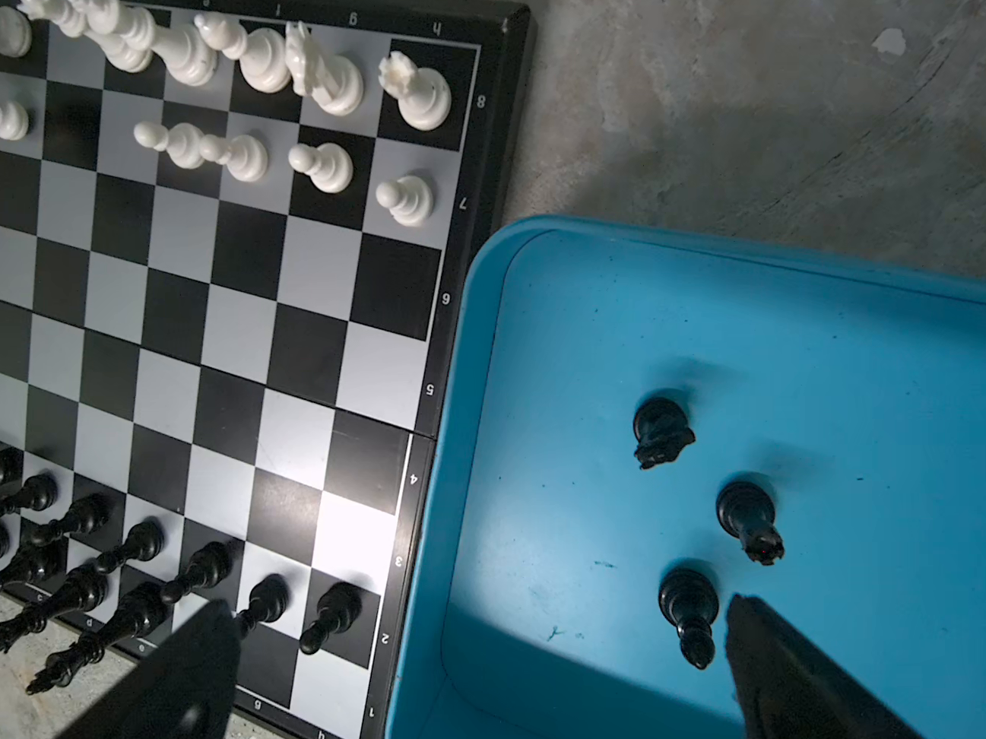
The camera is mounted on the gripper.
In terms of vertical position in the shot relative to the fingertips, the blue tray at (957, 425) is further up.
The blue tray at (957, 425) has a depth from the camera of 158mm.
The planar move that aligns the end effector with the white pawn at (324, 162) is 50mm left and 58mm up.
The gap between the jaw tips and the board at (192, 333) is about 174mm.
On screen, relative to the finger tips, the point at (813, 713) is lower.
